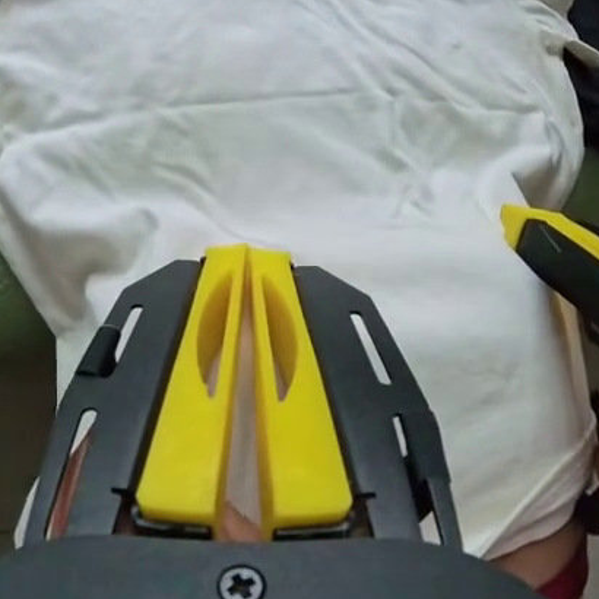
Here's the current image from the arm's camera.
### camera to the spot at (252, 113) distance pls
I need it in cm.
19.9cm

### what is distance between the spot at (162, 501) and the spot at (189, 3)
I need it in cm.
25.3cm

### What's the as-the-crow-flies distance from the spot at (371, 48) to the spot at (205, 282) in cm?
20.8cm

### Need the closer of the spot at (162, 501) and the spot at (570, 18) to the camera.
the spot at (162, 501)

